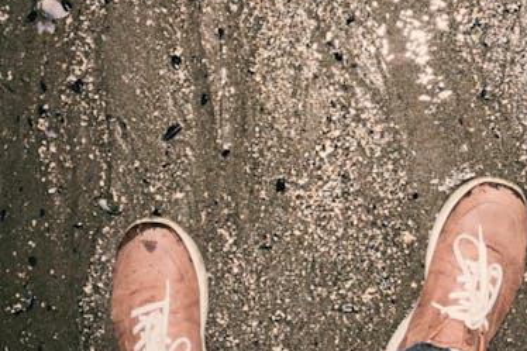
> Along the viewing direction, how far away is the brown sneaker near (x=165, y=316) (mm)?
Looking through the camera, the brown sneaker near (x=165, y=316) is about 691 mm away.
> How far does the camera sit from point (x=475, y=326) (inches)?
The distance from the camera to point (x=475, y=326) is 26.8 in.
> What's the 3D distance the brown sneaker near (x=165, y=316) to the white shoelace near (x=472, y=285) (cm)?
The brown sneaker near (x=165, y=316) and the white shoelace near (x=472, y=285) sit about 32.6 cm from each other.
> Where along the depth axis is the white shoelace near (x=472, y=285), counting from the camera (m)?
The z-distance from the camera to the white shoelace near (x=472, y=285) is 0.683 m.
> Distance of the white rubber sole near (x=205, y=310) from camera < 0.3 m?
no
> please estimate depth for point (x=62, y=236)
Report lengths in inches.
Seen from the camera, point (x=62, y=236) lies at a depth of 28.0 in.
